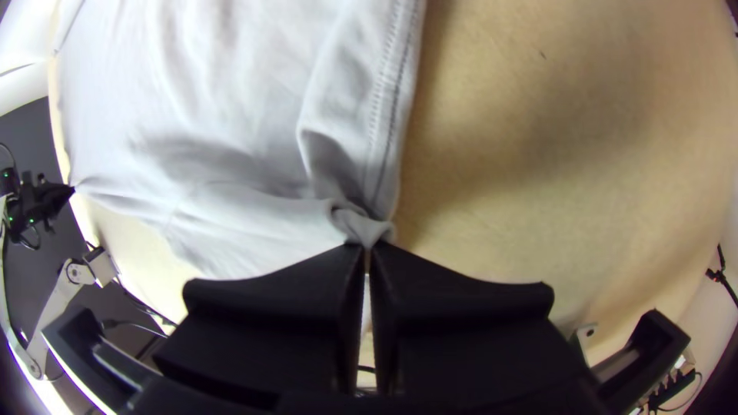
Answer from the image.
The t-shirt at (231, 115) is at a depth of 121 mm.
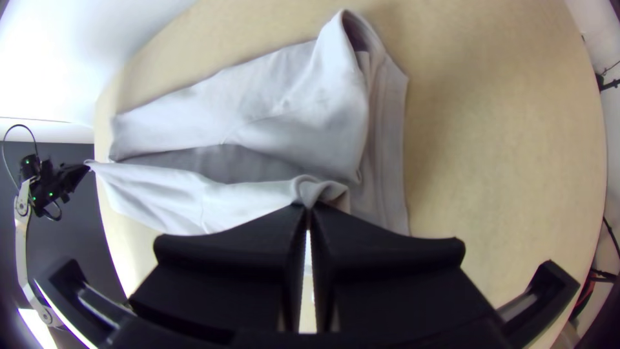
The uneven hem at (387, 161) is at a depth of 175 mm.
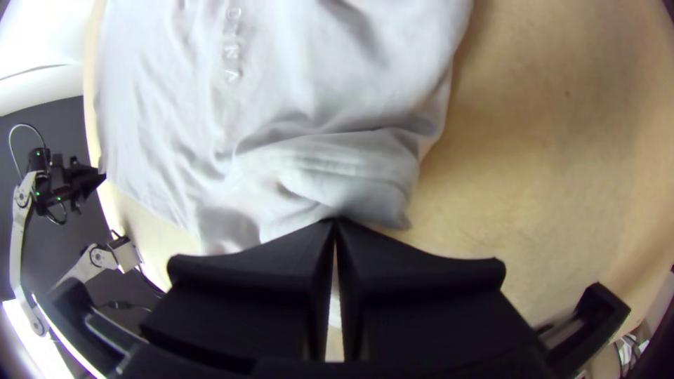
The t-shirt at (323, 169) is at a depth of 111 mm.
